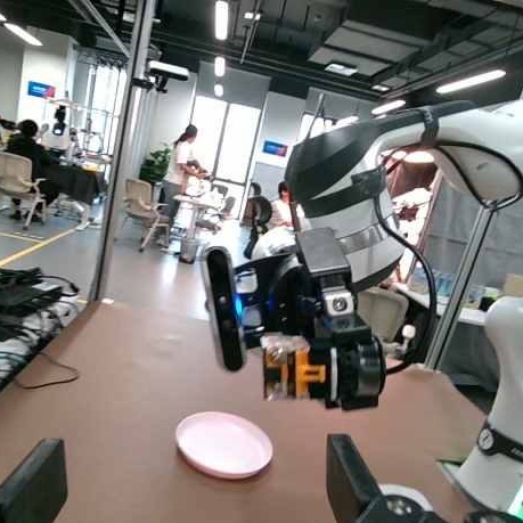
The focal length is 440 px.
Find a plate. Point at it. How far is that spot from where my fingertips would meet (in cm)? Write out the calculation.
Where the fingertips would meet: at (199, 445), depth ≈ 16.4 cm
Plate: at (219, 443), depth ≈ 83.0 cm
Forward = object depth - fingertip depth = 83.0 - 16.4 = 66.6 cm
Right of the fingertips ≈ -0.4 cm
Down from the fingertips ≈ 25.0 cm
Distance = sqrt(forward^2 + right^2 + down^2) = sqrt(66.6^2 + (-0.4)^2 + 25.0^2) = 71.1 cm
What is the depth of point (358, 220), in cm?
43.8
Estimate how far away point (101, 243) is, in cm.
135.5
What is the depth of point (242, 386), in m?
1.086
